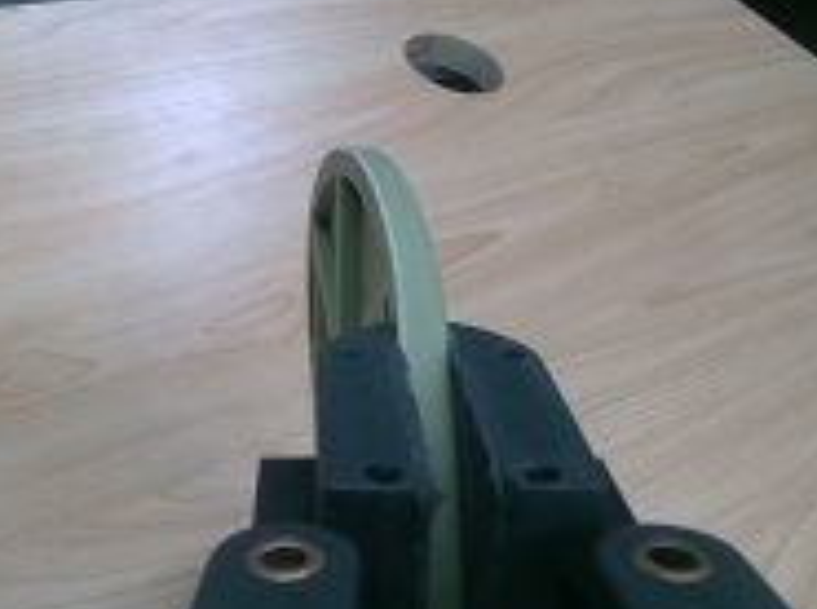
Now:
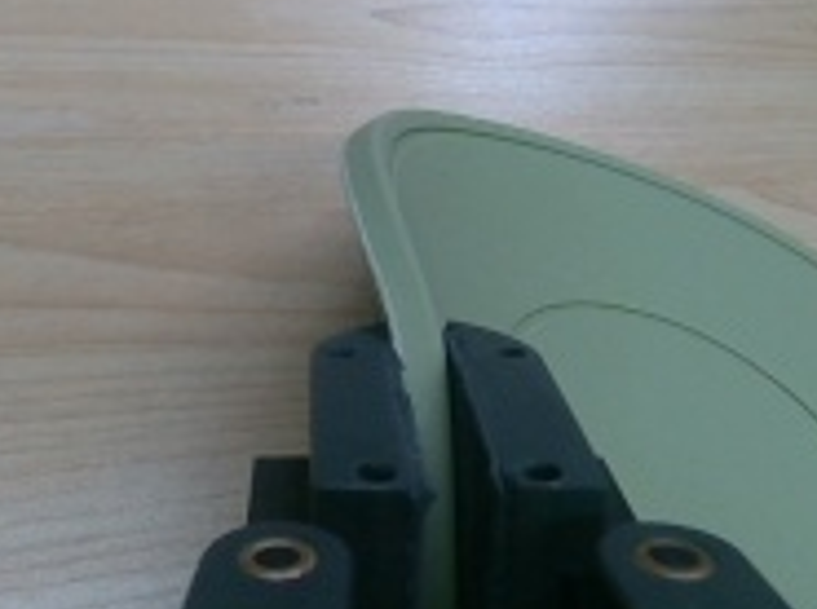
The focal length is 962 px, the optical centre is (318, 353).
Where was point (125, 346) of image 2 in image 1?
out of view
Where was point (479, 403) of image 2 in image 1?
on the gripper
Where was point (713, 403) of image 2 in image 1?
out of view
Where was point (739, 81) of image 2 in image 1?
out of view
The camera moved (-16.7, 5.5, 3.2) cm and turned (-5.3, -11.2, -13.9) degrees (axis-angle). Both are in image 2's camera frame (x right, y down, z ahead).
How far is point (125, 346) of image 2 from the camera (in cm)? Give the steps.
In image 1: out of view, so can't triangulate
Estimated depth ≈ 15.4 cm
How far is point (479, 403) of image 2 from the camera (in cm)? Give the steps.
In image 1: it moves with the camera, so can't triangulate
Estimated depth ≈ 9.2 cm
